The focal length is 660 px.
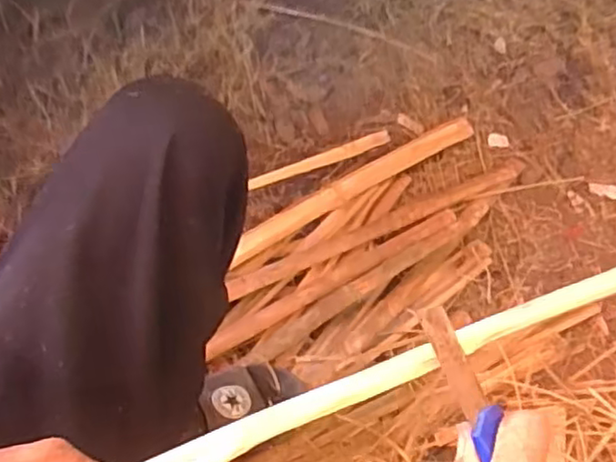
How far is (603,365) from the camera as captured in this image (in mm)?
834

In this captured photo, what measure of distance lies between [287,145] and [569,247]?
0.42 meters

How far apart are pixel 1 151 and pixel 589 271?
818mm

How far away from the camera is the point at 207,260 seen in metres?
0.44

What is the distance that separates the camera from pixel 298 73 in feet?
3.51

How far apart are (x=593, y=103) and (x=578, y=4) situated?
19.2cm

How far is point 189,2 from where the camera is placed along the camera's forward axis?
104.1 cm

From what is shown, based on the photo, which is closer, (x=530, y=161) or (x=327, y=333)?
(x=327, y=333)

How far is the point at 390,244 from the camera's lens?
2.978 ft

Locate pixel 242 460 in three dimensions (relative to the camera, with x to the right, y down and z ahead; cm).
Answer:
(-7.3, 25.6, 70.7)

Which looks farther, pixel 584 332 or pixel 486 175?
pixel 486 175

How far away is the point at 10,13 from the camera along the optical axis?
0.94 metres

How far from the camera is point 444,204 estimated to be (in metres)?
0.95

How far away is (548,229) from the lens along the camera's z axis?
0.96 metres

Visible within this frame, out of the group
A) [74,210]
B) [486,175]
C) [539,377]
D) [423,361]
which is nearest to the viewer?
[423,361]

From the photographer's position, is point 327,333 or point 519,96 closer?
point 327,333

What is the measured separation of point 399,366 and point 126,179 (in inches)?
8.80

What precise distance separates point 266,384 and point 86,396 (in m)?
0.34

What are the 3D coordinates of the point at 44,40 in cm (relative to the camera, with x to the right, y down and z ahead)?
(-36.2, -25.4, 96.3)

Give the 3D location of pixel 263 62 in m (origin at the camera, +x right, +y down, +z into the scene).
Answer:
(-0.067, -0.247, 1.056)

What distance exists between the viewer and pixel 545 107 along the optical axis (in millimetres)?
1064

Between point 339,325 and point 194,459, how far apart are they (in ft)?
1.91

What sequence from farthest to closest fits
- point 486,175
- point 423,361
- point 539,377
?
point 486,175
point 539,377
point 423,361
